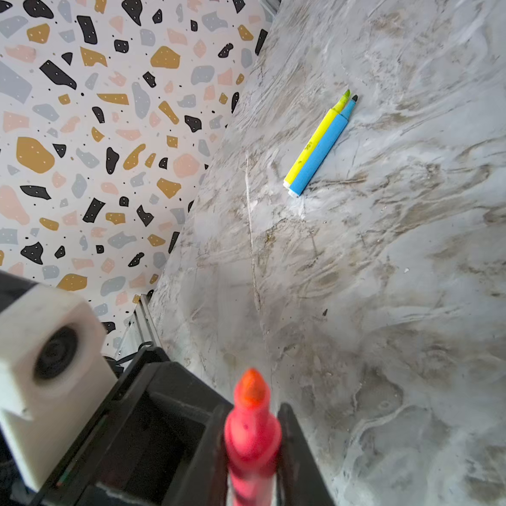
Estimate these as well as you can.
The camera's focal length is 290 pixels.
Q: From the camera's viewpoint, would 'go left of the pink pen near <251, 426>' be a good hint for finding the yellow pen near <334, 111>?
A: no
Q: If the camera were focused on the pink pen near <251, 426>, would switching to the yellow pen near <334, 111> mean focusing nearer?
A: no
Q: If the camera pans left, does the yellow pen near <334, 111> leave the frame earlier or later than whatever is at the centre right now?
A: earlier
Q: Does the pink pen near <251, 426> miss out on being the more distant of it and the yellow pen near <334, 111> from the lens?
A: yes
Q: In a coordinate system for this image where y increases upward, would the yellow pen near <334, 111> get a lower y value than the pink pen near <251, 426>?
A: no
